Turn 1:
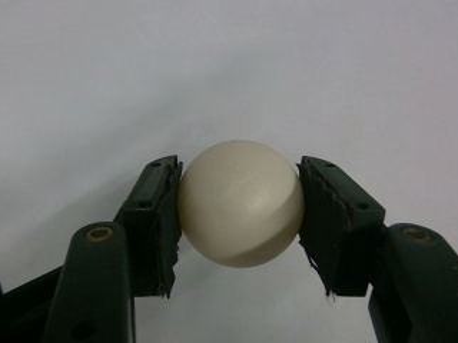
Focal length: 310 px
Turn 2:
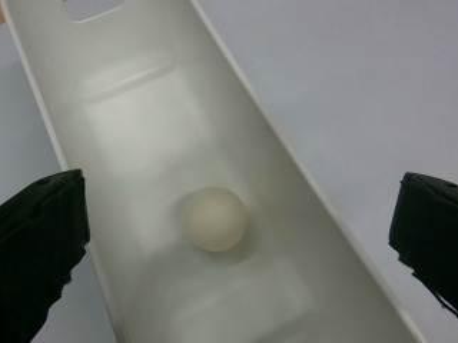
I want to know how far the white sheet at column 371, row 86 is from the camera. About 255 mm.
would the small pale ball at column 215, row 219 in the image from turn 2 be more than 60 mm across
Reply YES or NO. NO
